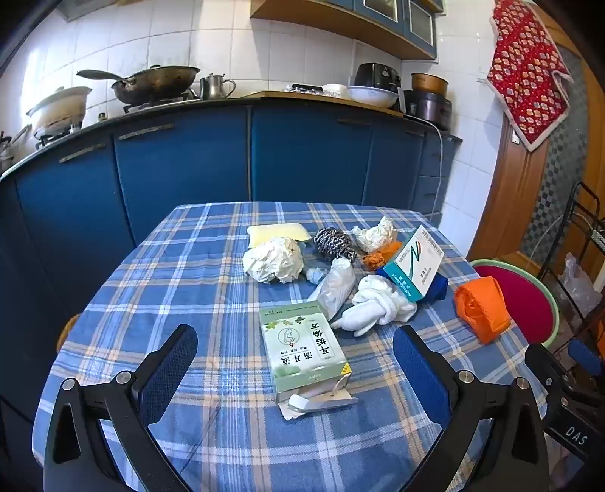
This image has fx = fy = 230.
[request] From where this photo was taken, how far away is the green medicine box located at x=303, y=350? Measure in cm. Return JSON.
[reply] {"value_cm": 17.0}
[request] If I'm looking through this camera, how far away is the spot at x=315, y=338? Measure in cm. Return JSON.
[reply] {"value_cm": 18.0}
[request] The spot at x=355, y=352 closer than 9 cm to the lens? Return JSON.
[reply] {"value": false}
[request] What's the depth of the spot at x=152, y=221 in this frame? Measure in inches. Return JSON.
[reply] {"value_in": 22.4}
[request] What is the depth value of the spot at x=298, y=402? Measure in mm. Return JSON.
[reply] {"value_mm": 141}
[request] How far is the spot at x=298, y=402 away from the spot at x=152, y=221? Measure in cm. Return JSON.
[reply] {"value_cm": 63.0}
